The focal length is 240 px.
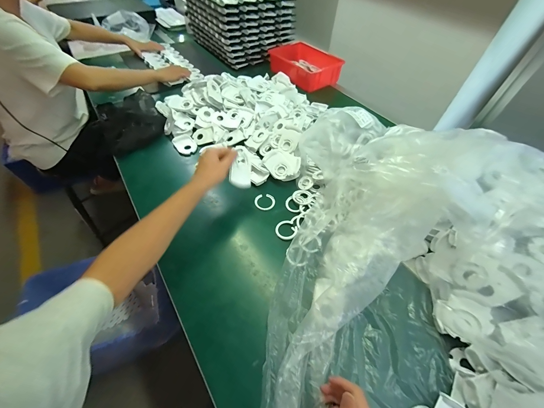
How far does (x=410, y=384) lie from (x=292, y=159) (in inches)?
20.80

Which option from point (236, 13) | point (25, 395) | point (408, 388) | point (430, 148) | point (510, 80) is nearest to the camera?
point (25, 395)

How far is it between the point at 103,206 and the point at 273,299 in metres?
1.736

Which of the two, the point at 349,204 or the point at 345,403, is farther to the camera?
the point at 349,204

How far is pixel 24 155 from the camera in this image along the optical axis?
101.9cm

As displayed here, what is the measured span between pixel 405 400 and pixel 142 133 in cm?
90.1

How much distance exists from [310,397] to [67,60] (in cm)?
112.9

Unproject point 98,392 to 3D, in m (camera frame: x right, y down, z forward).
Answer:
(-0.625, 0.678, 0.850)

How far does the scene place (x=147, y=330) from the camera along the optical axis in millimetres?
956

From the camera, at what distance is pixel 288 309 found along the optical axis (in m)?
0.440

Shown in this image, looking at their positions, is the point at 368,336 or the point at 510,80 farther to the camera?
the point at 510,80

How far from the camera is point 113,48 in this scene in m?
1.237

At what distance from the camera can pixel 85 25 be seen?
1165 millimetres

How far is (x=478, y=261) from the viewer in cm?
43.3

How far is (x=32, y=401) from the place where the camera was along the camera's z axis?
21.5cm

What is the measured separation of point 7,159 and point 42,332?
2.114m

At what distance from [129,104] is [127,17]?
1003 mm

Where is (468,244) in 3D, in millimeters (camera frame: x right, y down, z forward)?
(362, 75, 436)

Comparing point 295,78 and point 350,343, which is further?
point 295,78

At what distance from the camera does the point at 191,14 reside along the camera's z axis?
4.075 feet

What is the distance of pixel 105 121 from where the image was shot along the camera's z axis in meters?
0.802

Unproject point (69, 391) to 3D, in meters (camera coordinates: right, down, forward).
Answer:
(-0.218, 0.201, 0.254)

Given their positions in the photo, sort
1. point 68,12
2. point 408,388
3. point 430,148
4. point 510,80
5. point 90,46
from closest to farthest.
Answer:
point 408,388 → point 430,148 → point 510,80 → point 90,46 → point 68,12
